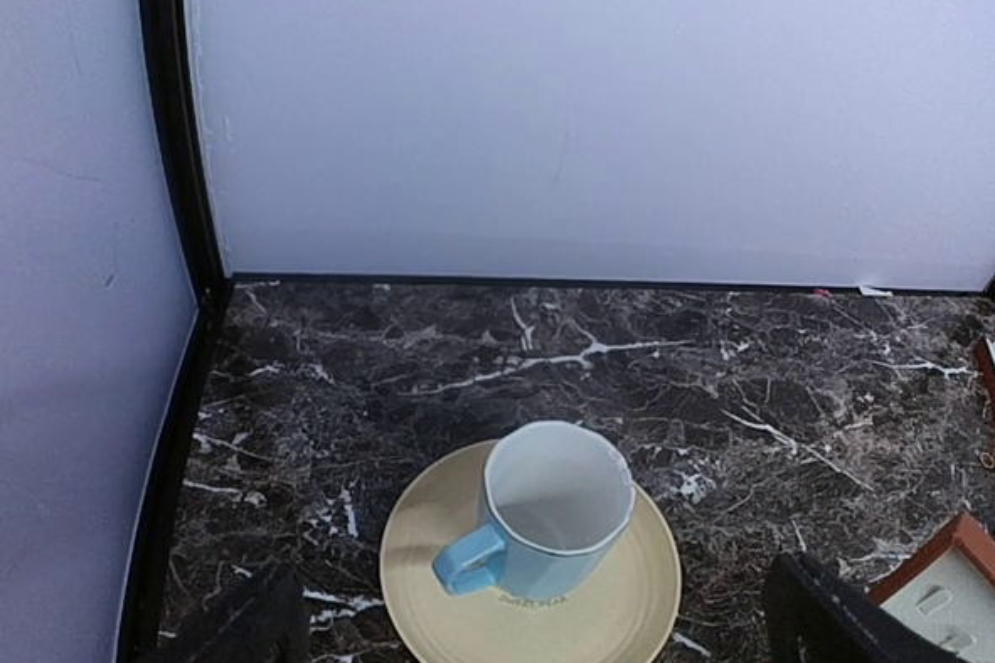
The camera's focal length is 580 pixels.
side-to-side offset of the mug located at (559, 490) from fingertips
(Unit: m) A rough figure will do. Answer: Something like 0.02 m right.
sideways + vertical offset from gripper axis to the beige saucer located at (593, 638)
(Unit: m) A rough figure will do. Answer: You'd move 0.04 m right and 0.25 m down.
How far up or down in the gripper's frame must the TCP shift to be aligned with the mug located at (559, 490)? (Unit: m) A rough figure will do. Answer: It's 0.16 m down.
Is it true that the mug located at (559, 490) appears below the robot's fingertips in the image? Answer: No.
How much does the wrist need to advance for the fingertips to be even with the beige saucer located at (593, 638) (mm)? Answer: Estimated 146 mm.
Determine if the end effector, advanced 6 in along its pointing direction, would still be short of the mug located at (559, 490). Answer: Yes
